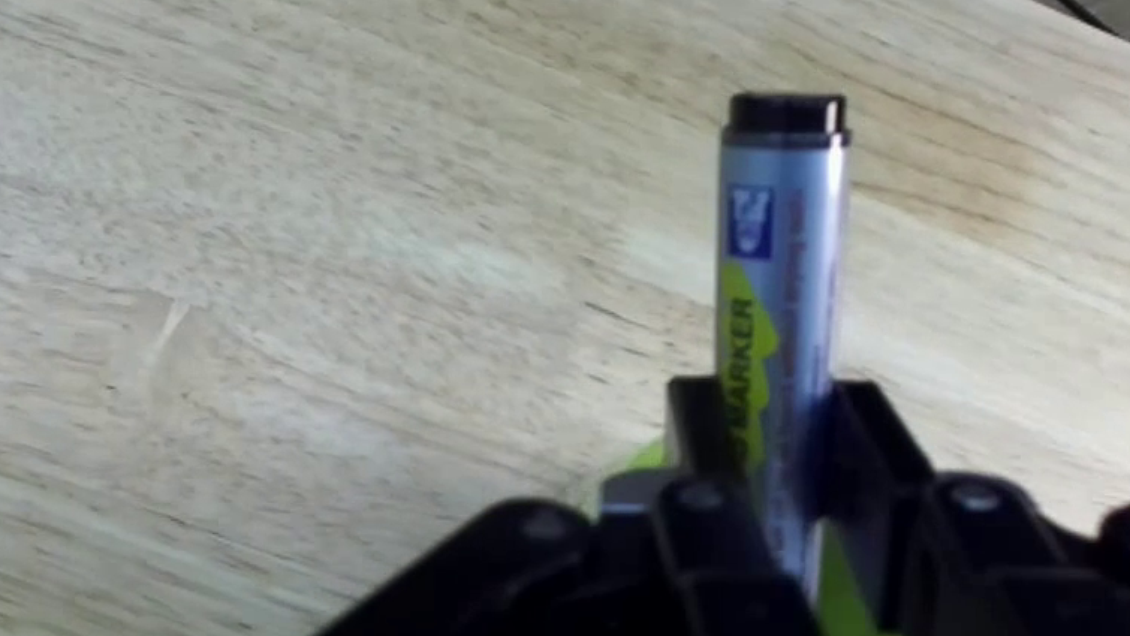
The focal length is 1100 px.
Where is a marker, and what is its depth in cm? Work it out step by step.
Position in the image: (780, 156)
Endpoints: (716, 342), (829, 347)
Size in the image = sqrt((829 - 716)^2 + (347 - 342)^2) = 113 px
True size ≈ 1.7 cm
Distance from the camera = focal length * true size / size in the image = 1100 * 1.7 / 113 = 16.5 cm
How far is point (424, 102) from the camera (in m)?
0.306
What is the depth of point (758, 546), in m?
0.119
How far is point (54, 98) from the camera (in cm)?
28.6
